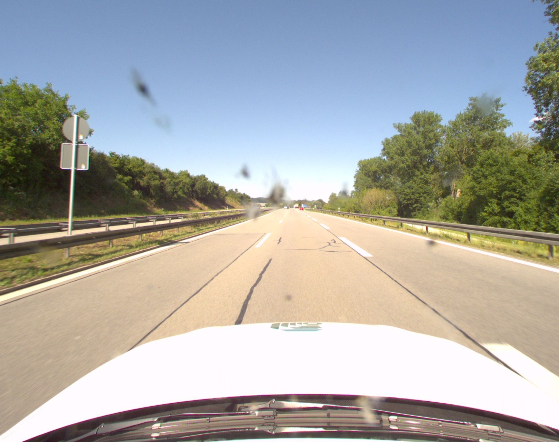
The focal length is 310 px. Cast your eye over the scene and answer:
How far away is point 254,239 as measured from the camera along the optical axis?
15.1 meters

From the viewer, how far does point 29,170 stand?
104 ft

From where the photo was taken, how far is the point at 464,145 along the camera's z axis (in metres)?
72.5

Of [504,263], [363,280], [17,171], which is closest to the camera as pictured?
[363,280]

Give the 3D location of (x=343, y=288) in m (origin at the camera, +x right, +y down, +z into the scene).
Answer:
(1.18, 1.22, 5.76)

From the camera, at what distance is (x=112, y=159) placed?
5189cm

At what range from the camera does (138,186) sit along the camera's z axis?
56.3 m

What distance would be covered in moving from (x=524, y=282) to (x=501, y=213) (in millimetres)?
36123

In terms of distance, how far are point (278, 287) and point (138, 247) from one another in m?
7.36

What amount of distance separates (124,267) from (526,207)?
36311mm

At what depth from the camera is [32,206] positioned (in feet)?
105

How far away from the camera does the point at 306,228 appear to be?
21.6 m

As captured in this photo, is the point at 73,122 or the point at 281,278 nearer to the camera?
the point at 281,278

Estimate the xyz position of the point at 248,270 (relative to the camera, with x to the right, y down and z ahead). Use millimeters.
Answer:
(-734, 1156, 7672)

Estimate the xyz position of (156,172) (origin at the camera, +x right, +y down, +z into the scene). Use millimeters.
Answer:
(-24920, -9859, 64550)

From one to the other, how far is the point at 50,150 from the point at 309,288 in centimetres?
3916

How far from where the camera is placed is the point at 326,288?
19.1ft

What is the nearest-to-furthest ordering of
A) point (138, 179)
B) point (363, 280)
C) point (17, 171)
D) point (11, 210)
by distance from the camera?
1. point (363, 280)
2. point (11, 210)
3. point (17, 171)
4. point (138, 179)

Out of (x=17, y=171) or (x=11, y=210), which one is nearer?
(x=11, y=210)

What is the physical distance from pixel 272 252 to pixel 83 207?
36.3 m

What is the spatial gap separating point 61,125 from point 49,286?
522 cm

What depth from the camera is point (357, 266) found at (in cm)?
779
